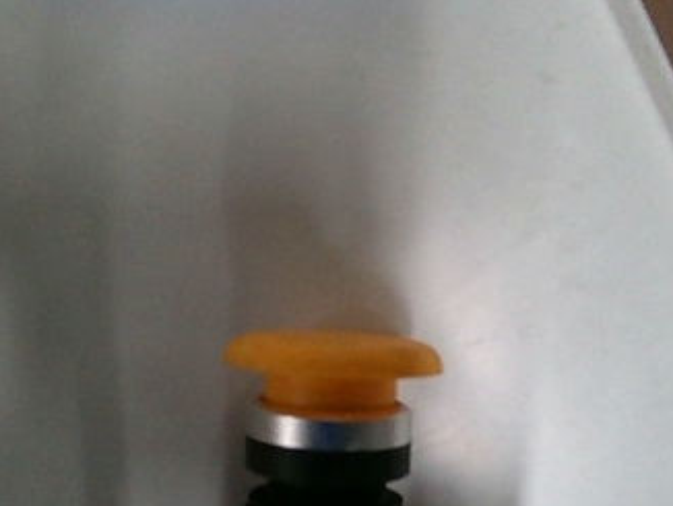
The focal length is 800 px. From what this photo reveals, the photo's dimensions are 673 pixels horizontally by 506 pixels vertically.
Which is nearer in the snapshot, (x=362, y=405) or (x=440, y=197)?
(x=362, y=405)

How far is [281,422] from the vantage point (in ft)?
0.444

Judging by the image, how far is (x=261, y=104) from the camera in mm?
162

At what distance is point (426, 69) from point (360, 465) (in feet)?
0.258

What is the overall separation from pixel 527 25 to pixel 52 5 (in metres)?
0.094

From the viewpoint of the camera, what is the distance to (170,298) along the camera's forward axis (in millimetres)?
162

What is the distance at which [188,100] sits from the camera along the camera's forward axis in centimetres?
16.3

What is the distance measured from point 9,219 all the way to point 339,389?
0.078 metres

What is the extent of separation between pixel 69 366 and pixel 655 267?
120mm

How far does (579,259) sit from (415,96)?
46mm

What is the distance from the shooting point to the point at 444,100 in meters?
0.162

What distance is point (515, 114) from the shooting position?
0.530ft

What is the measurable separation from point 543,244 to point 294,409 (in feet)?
0.201

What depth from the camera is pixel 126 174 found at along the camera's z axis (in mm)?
162

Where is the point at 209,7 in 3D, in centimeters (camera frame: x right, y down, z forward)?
(-2.5, -4.8, 16.3)

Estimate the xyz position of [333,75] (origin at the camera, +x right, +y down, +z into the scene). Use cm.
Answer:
(-0.1, -3.5, 16.2)

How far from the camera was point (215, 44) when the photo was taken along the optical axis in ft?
0.534

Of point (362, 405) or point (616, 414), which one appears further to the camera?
point (616, 414)

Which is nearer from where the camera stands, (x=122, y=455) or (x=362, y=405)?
(x=362, y=405)

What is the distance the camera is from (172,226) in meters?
0.162

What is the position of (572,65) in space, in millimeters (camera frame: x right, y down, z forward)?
(46, -37, 162)
